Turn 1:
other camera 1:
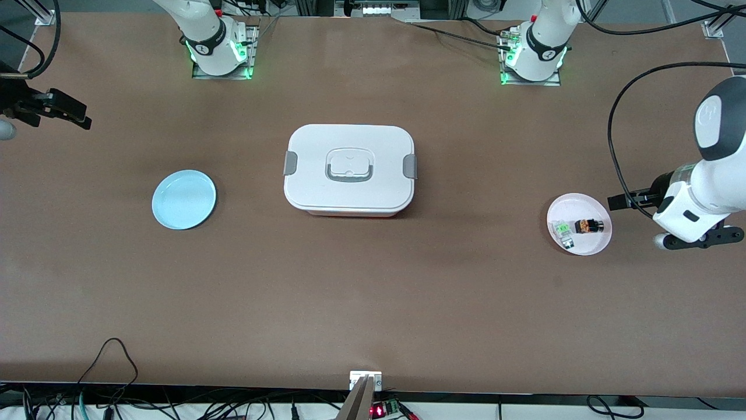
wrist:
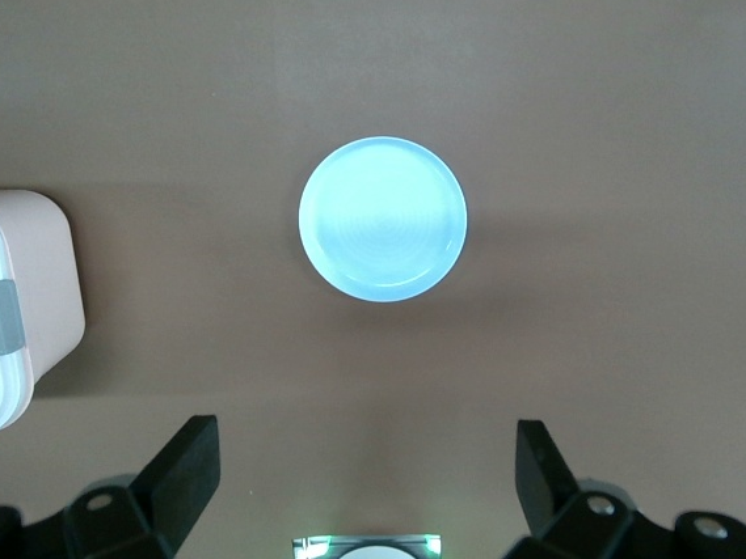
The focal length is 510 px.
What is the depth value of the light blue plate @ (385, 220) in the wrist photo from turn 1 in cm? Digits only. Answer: 57.2
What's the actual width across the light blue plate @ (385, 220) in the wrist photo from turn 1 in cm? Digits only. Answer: 18.6
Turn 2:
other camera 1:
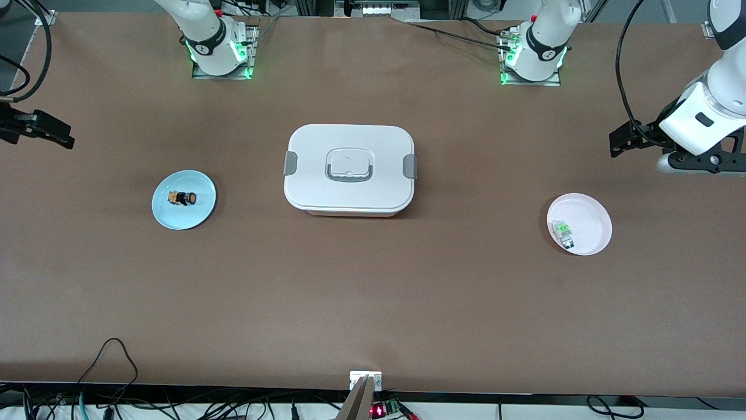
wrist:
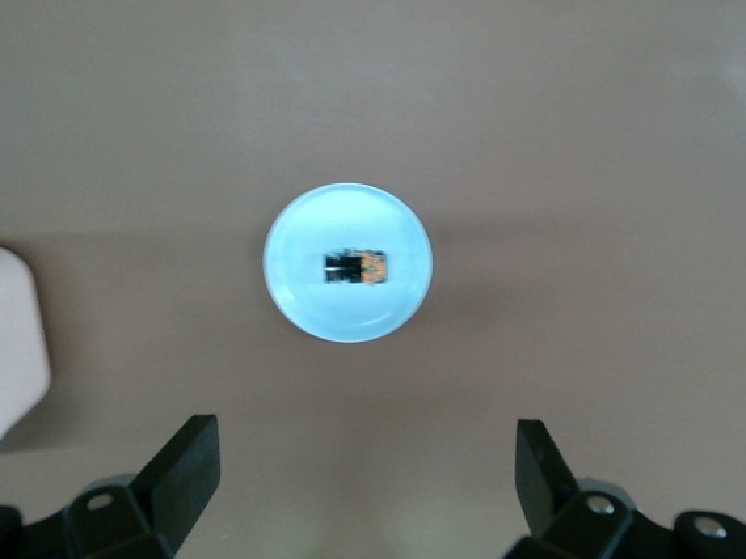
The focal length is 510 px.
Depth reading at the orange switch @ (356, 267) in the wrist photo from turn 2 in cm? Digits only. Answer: 56.6
